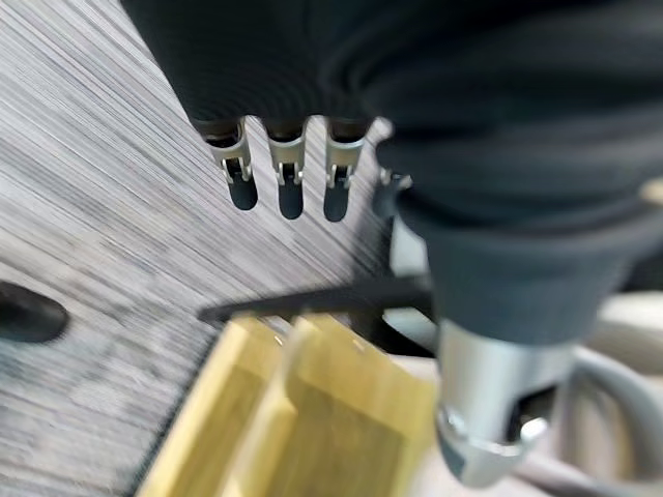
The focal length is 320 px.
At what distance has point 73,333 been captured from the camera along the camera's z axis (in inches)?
16.81

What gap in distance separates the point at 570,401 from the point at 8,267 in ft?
1.973

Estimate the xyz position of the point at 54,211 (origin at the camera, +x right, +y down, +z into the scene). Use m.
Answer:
(-0.388, -0.075, 0.433)

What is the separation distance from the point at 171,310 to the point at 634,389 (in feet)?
1.770

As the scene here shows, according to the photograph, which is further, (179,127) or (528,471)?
(179,127)

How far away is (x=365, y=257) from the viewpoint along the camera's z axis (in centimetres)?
78.1

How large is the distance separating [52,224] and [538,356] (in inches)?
22.42

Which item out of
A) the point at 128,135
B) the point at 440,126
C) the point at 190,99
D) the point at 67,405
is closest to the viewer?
the point at 440,126

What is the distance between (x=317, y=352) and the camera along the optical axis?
314 millimetres

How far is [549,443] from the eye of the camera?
0.659 ft

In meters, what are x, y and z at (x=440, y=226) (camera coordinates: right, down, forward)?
(0.015, -0.006, 0.048)

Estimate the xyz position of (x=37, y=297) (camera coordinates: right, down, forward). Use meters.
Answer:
(-0.379, 0.038, 0.400)

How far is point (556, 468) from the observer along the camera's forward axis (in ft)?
0.607

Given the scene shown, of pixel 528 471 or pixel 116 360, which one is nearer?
pixel 528 471

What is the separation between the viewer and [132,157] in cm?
50.1

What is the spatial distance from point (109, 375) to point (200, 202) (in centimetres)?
29.5

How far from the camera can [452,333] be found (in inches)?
2.30

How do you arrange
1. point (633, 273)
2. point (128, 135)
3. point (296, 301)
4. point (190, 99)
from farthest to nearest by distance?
point (128, 135) → point (296, 301) → point (633, 273) → point (190, 99)

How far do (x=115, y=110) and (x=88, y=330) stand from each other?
1.096 feet

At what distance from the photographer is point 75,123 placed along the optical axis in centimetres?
46.0

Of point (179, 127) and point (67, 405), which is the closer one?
point (67, 405)

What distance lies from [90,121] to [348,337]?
1.619 feet

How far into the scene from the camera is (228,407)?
430mm
